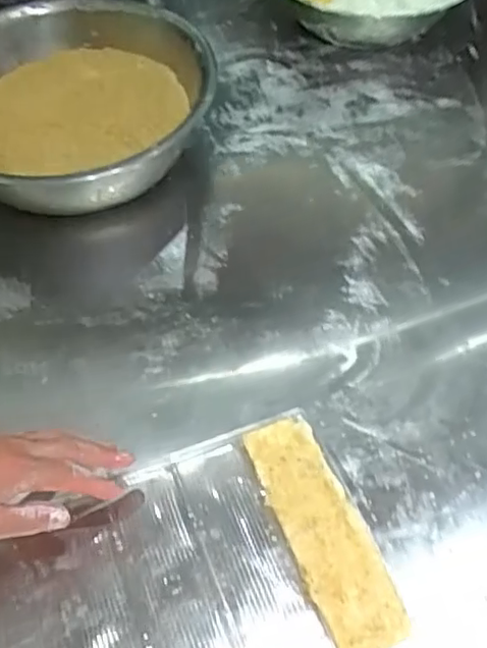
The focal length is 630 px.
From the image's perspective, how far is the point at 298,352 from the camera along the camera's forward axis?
0.595 m

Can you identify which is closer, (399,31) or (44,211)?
(44,211)

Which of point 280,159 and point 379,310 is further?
point 280,159

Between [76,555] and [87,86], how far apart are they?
0.564m

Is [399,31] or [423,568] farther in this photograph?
[399,31]

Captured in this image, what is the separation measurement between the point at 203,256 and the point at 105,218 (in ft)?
0.490

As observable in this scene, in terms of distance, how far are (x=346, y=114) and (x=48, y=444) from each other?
565 mm

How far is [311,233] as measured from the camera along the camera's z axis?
2.299 ft

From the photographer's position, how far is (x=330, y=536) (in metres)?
0.483

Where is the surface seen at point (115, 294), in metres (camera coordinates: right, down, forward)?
(-0.130, -0.029, 0.639)

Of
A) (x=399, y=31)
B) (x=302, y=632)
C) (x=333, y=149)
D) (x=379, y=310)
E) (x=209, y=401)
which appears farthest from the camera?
(x=399, y=31)

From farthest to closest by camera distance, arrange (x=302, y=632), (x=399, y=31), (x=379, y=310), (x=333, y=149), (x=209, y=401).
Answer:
(x=399, y=31), (x=333, y=149), (x=379, y=310), (x=209, y=401), (x=302, y=632)

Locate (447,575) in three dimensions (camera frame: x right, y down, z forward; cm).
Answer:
(15.4, 19.0, 48.0)

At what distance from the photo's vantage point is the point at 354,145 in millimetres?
772

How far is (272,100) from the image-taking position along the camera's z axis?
83.0cm

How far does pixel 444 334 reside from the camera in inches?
23.89

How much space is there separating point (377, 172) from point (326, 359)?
0.266 metres

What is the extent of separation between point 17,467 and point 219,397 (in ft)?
0.677

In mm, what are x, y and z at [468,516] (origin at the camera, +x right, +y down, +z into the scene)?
(180, 154, 510)

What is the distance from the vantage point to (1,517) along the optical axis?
1.335ft

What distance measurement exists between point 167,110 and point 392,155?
0.920 feet

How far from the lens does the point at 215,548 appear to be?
488 mm

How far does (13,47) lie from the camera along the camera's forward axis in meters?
0.820
